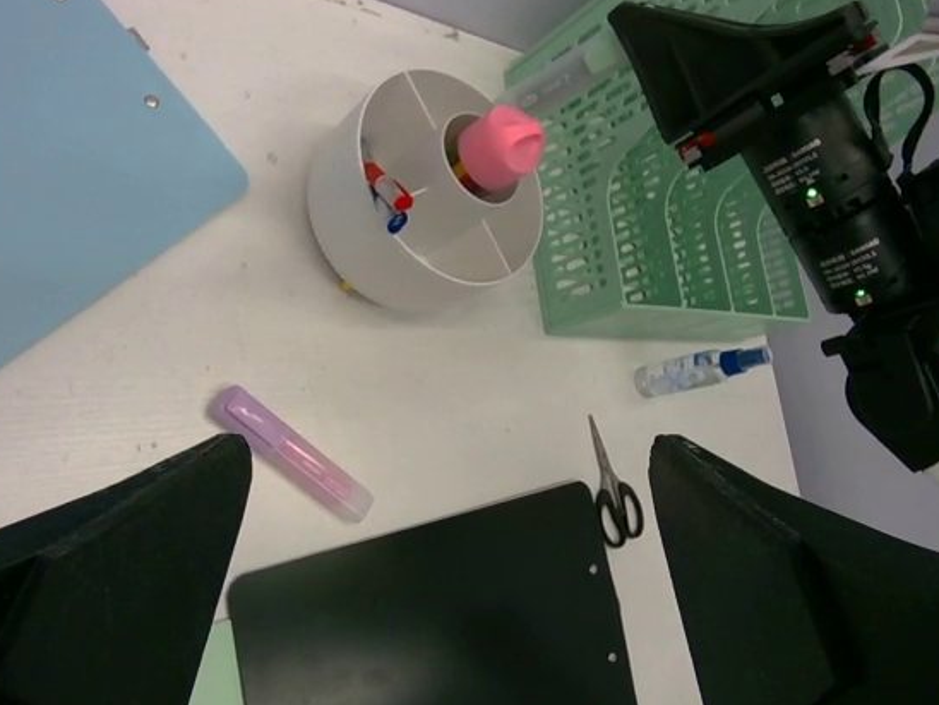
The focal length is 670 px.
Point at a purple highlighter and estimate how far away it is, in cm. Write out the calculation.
Pixel: (235, 409)
Edge pixels: (216, 394), (366, 512)
Span in the image = √((366 − 216)² + (512 − 394)²) = 191 px
Physical span ≈ 11.9 cm
Depth = focal length × physical span / span in the image = 670 × 11.9 / 191 = 41.7 cm
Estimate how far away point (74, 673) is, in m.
0.086
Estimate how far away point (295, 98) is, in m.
0.478
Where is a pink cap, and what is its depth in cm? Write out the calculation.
Pixel: (501, 146)
Edge pixels: (468, 172), (537, 122)
Span in the image = √((537 − 468)² + (172 − 122)²) = 85 px
Physical span ≈ 4.9 cm
Depth = focal length × physical span / span in the image = 670 × 4.9 / 85 = 38.6 cm
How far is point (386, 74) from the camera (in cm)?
53.7
